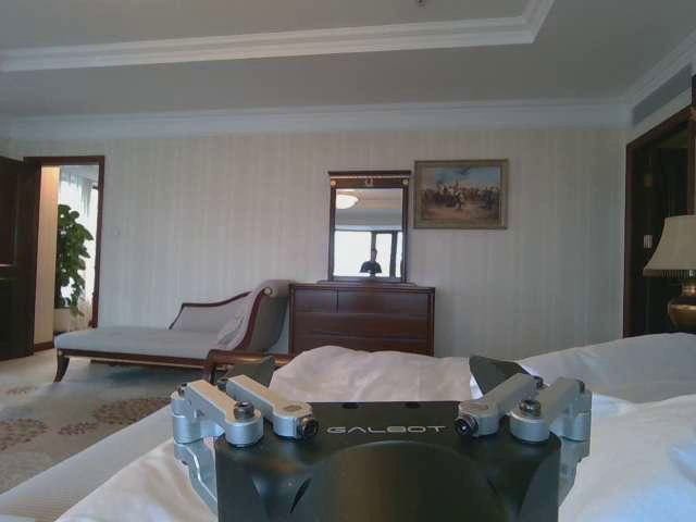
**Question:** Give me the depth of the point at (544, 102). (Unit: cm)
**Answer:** 358.8 centimeters

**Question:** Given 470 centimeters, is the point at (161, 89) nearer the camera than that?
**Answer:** Yes

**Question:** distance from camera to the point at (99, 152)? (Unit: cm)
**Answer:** 420.1 centimeters

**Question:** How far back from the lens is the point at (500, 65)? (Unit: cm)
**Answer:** 303.0 centimeters

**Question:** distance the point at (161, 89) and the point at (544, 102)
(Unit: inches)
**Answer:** 126.0 inches

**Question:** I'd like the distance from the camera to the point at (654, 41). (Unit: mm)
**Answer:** 2699 millimeters

